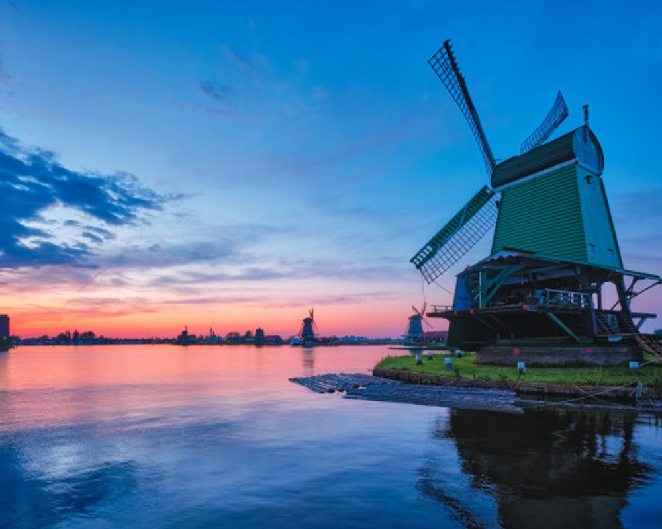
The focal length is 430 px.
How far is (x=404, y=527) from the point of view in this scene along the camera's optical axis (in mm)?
9352

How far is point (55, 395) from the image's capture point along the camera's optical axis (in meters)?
35.3

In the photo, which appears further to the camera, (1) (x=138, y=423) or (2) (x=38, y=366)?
(2) (x=38, y=366)

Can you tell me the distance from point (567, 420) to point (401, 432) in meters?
7.39

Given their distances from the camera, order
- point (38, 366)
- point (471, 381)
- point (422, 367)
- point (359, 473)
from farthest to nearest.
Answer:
point (38, 366)
point (422, 367)
point (471, 381)
point (359, 473)

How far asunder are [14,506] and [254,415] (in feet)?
45.6

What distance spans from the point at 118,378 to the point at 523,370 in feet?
151

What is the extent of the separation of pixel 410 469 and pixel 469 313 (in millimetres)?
22823

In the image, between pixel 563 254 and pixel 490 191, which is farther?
pixel 490 191

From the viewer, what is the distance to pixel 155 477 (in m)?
13.3

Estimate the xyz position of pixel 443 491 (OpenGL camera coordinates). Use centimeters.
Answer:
(291, -590, -1125)

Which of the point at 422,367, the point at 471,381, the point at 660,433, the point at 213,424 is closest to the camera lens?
the point at 660,433

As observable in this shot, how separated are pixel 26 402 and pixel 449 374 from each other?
100 ft

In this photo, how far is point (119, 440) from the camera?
61.4 ft

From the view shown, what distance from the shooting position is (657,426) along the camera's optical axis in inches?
692

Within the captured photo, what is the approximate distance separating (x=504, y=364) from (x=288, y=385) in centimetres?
1897

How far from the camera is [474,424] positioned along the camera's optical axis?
1869cm

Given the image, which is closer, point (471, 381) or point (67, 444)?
point (67, 444)

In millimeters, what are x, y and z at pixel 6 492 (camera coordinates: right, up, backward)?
(-9170, -6440, -12250)

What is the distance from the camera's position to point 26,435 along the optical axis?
65.7 ft

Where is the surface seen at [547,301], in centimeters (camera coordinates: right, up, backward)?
(1460, -253, -2930)

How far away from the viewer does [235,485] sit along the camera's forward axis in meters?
12.4

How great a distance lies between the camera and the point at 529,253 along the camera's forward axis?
32500 millimetres
